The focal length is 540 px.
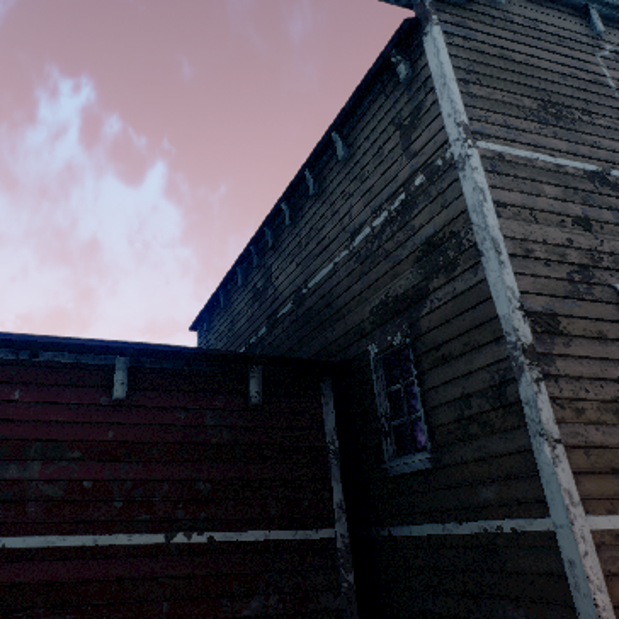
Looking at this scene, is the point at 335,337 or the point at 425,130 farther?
the point at 335,337

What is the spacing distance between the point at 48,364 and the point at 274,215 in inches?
244

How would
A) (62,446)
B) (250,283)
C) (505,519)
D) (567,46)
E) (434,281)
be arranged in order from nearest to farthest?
(505,519) → (62,446) → (434,281) → (567,46) → (250,283)

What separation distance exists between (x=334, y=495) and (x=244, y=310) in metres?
6.59

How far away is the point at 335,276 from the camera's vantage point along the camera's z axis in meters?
9.06

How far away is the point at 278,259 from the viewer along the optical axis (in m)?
11.4

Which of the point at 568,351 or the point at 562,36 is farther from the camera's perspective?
the point at 562,36

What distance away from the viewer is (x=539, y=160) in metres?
6.97

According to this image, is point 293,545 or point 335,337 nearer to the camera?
point 293,545

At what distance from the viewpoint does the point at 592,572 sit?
491 cm

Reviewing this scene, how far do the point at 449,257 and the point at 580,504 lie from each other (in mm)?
2728

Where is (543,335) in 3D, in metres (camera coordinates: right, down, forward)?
(2.24, 0.23, 5.79)

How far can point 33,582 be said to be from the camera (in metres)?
5.50

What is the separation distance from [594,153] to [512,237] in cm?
236

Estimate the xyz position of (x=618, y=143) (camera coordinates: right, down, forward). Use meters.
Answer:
(4.07, -2.27, 7.87)

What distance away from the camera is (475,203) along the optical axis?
623cm

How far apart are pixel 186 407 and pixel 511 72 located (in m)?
6.18

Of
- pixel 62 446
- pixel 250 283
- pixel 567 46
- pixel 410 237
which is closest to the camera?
pixel 62 446

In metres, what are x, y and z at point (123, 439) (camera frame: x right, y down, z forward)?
(-2.24, 1.54, 6.39)

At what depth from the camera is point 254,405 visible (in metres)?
7.28

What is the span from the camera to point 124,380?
6.55 meters

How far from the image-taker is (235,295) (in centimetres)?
1389

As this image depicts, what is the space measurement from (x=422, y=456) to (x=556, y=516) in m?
1.70
